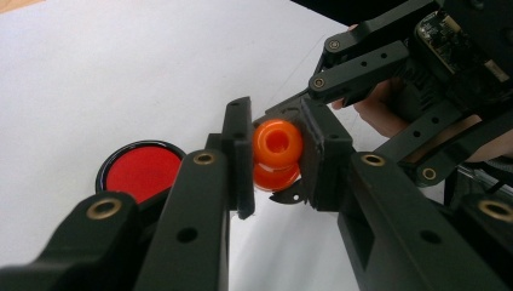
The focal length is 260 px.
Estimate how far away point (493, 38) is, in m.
0.101
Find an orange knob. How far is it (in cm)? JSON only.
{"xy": [276, 136], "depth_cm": 10.3}
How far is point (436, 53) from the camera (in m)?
0.115
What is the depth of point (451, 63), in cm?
11.2
